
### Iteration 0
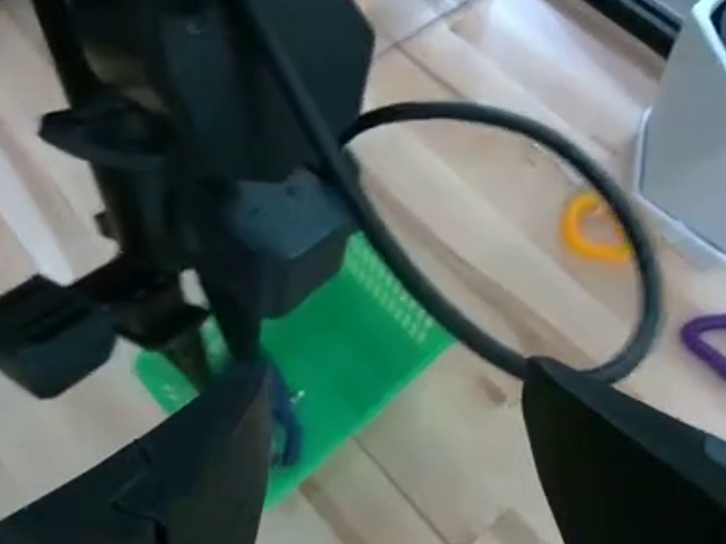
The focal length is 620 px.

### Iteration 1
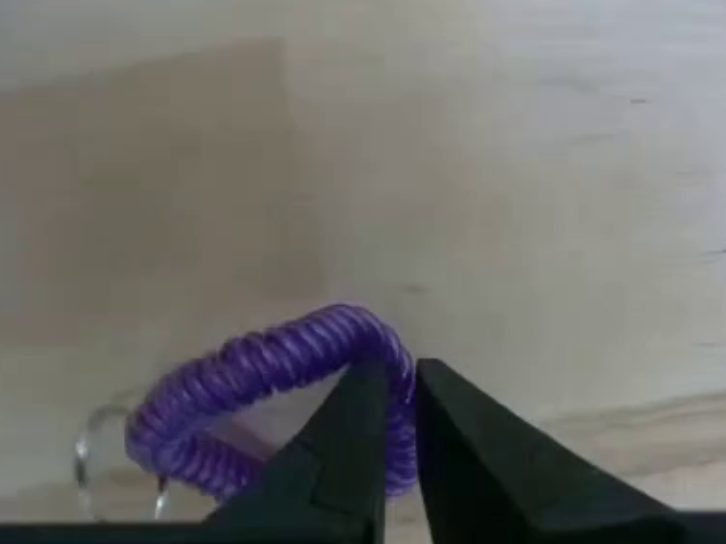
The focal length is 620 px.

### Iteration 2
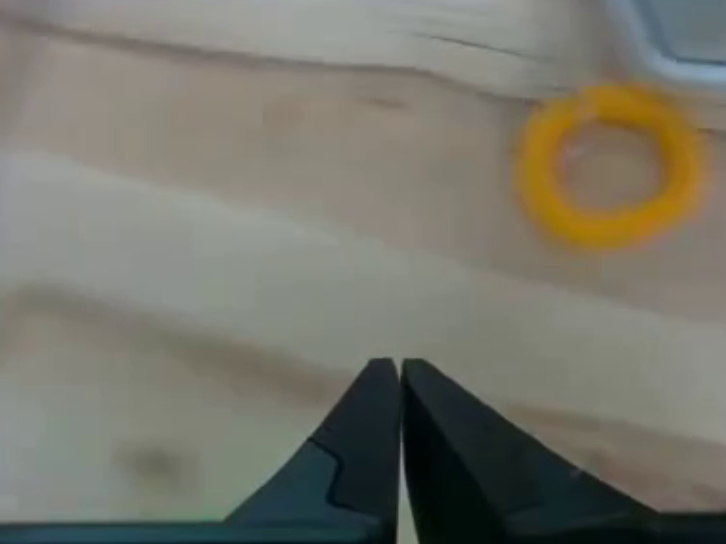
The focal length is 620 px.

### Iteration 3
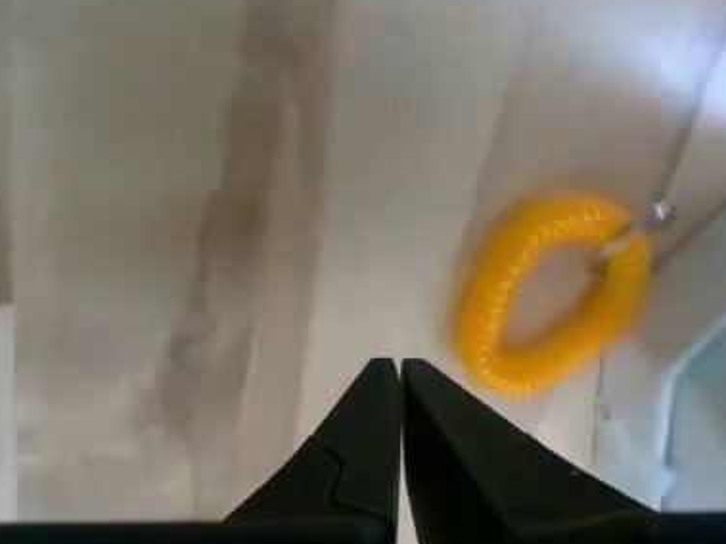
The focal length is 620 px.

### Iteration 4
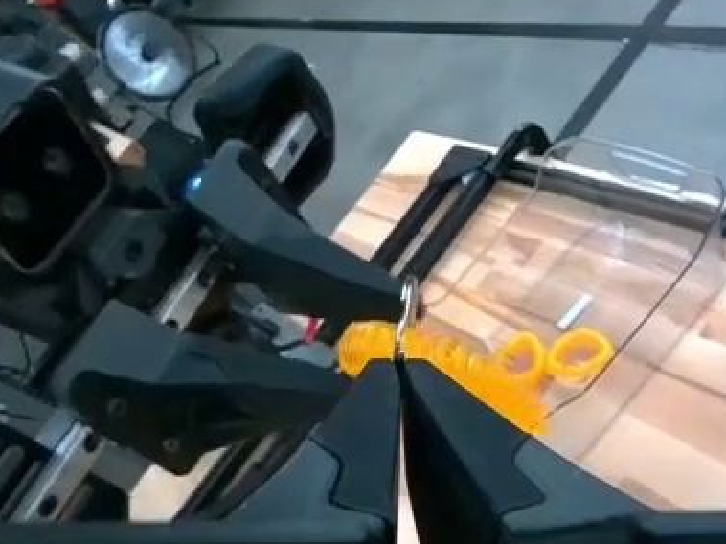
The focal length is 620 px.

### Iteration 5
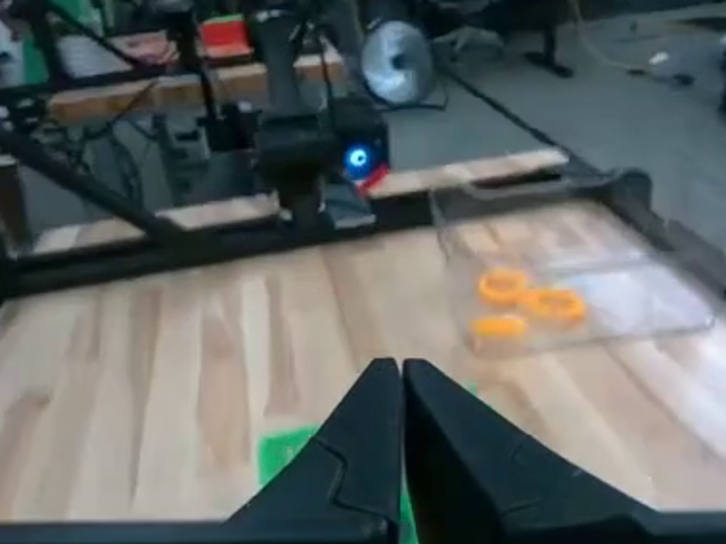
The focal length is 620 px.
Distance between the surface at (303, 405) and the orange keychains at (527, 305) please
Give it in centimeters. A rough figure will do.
roughly 24 cm
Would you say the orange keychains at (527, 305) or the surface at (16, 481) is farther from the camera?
the orange keychains at (527, 305)
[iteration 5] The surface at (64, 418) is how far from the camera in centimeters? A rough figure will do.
roughly 52 cm
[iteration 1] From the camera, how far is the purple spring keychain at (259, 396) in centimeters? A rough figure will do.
roughly 10 cm
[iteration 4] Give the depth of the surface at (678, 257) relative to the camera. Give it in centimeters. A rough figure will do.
roughly 57 cm
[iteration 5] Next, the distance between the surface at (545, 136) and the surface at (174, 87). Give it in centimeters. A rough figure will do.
roughly 249 cm
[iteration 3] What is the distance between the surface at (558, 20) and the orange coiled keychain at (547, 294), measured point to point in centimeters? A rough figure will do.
roughly 6 cm
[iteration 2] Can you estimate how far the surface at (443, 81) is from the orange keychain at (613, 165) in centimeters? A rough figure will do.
roughly 6 cm
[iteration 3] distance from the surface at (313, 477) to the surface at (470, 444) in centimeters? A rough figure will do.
roughly 2 cm
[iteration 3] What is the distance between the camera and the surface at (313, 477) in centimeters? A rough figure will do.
roughly 7 cm
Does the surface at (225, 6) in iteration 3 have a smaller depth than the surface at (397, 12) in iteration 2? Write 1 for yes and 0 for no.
1
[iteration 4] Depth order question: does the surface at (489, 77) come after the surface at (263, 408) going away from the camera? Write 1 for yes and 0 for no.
1
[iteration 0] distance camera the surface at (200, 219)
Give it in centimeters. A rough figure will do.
roughly 23 cm
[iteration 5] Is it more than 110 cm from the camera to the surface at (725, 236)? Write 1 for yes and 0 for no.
0
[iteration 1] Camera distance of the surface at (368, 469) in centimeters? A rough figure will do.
roughly 7 cm
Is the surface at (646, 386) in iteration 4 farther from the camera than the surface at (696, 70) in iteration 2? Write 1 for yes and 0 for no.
1
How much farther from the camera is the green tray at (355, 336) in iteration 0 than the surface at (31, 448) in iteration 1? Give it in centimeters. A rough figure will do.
28 cm
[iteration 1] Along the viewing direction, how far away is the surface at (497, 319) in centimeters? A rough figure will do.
roughly 11 cm
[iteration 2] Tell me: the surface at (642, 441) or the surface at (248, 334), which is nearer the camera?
the surface at (642, 441)
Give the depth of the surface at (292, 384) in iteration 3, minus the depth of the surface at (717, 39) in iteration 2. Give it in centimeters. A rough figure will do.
-2 cm
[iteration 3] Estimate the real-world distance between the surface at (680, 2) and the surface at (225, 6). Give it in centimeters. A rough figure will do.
roughly 10 cm
